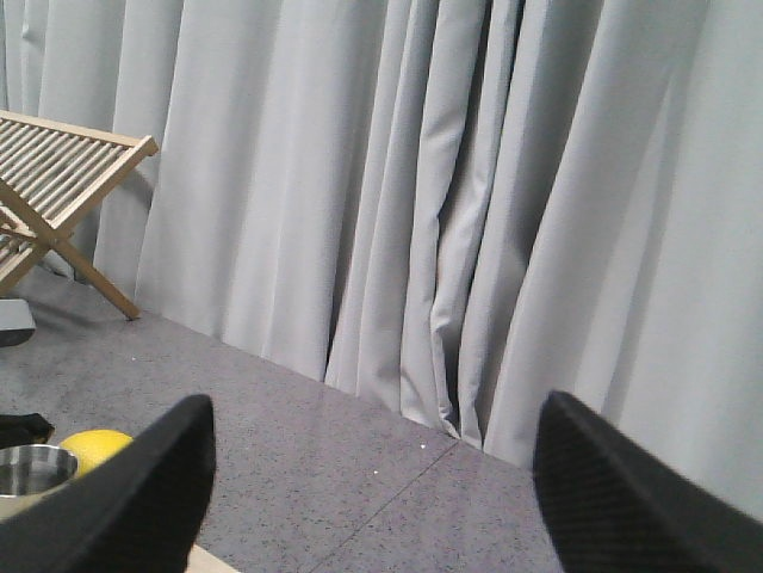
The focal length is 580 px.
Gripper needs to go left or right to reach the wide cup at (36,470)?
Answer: Left.
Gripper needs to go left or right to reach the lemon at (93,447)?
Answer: Left.
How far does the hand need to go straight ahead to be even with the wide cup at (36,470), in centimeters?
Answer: 19.2 centimeters.
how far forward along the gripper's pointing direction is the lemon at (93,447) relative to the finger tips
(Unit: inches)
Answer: 9.7 inches.
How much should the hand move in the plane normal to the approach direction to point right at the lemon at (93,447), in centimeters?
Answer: 20.0 centimeters left, 18.6 centimeters down.
